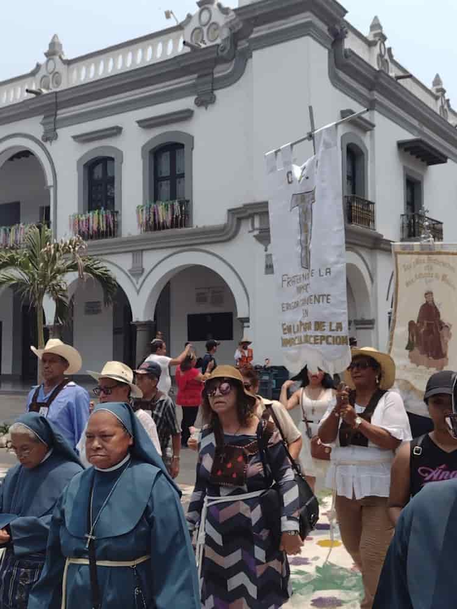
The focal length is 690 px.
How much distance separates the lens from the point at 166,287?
20453 millimetres

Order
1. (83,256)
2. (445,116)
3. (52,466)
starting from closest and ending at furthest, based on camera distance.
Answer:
1. (52,466)
2. (83,256)
3. (445,116)

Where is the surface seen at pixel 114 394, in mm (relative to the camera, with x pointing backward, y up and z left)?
(-4637, -601, 760)

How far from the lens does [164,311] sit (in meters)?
20.5

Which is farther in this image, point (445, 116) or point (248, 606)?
point (445, 116)

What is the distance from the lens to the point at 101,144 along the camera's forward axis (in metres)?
18.1

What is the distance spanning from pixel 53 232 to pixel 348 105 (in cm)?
837

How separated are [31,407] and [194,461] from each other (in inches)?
193

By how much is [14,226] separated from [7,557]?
18.3m

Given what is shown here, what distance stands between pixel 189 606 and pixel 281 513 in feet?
3.50

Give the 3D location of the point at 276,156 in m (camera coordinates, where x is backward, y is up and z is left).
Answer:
(-5.27, 1.12, -0.37)

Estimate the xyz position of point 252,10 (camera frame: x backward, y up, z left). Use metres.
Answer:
(-14.99, 6.36, -0.52)

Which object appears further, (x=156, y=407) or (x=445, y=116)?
(x=445, y=116)

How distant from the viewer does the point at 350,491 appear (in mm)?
4043

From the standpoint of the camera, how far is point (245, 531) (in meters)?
3.50

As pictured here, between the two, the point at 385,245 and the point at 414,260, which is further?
the point at 385,245

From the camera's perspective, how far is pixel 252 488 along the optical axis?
3.54 meters

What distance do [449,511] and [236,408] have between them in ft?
7.50

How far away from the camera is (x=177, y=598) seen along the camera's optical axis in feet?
8.16

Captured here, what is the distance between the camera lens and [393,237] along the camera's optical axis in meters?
18.1

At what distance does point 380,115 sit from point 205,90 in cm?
477

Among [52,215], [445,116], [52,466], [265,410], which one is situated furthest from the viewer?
[445,116]

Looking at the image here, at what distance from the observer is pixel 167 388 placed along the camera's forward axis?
8.59 metres
